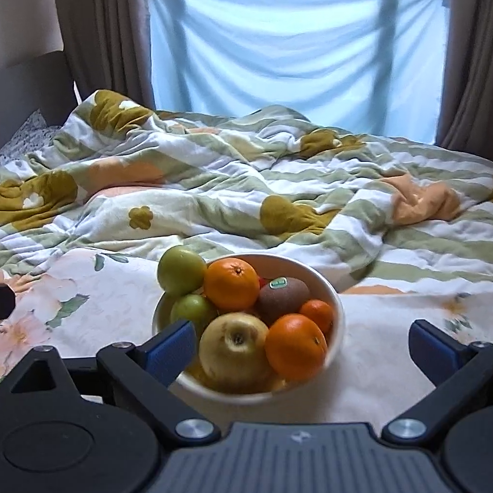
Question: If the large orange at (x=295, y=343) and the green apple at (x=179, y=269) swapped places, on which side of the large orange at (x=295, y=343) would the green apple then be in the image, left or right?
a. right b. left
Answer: a.

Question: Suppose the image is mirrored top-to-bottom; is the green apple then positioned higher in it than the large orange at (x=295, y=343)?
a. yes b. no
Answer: b.

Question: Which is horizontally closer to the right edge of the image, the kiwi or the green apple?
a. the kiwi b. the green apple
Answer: a.

